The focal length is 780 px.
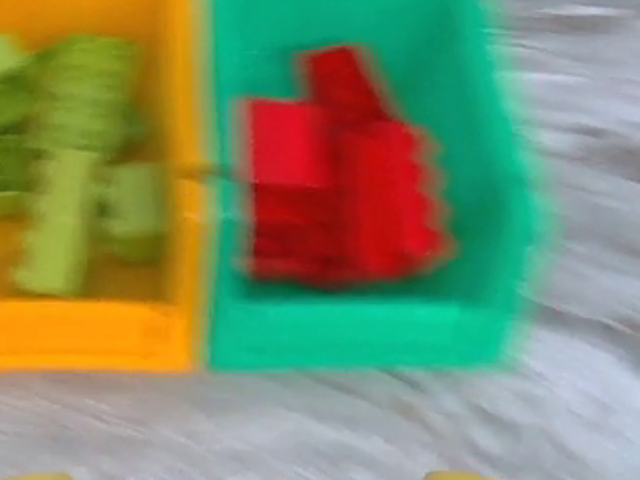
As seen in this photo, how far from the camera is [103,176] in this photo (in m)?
0.313

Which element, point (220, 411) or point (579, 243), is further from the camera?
point (579, 243)

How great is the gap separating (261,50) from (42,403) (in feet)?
0.637

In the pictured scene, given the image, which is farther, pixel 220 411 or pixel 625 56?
pixel 625 56

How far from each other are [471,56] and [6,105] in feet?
0.647

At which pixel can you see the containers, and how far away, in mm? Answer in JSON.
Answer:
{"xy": [20, 334], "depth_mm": 270}

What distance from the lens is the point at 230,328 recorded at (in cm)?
28.2

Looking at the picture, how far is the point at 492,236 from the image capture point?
1.010 ft

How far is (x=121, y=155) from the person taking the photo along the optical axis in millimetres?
338

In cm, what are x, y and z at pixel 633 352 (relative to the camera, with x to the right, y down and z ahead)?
(14.0, 5.1, 36.5)

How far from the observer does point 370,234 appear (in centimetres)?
33.0

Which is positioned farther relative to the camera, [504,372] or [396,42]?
[396,42]

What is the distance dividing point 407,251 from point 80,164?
139 mm

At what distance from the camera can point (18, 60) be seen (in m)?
0.297

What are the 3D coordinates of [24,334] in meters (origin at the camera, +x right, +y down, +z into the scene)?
(-0.106, 0.034, 0.270)

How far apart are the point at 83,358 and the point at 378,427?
12.5 cm

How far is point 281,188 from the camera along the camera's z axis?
0.298 meters

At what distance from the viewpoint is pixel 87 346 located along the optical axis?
0.907ft
